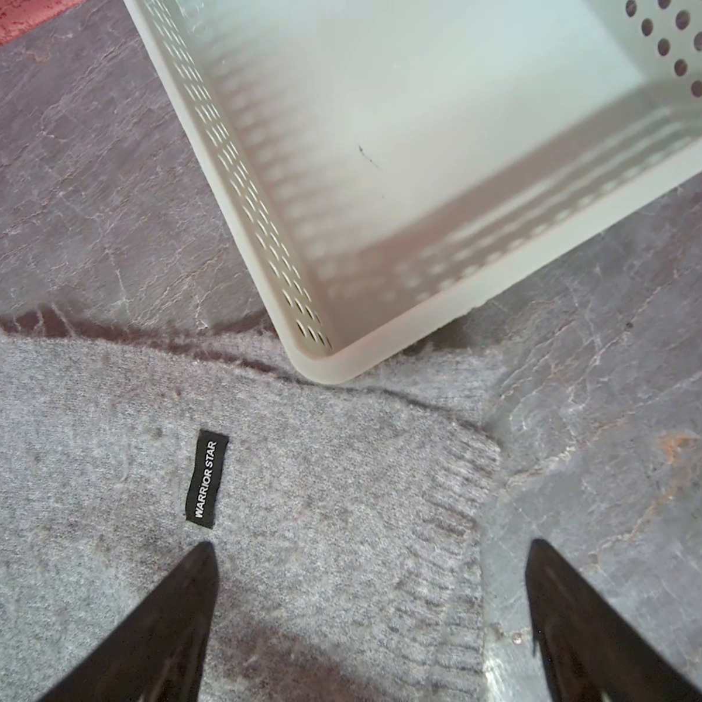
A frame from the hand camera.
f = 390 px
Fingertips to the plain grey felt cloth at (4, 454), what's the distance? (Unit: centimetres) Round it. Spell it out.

twenty-nine centimetres

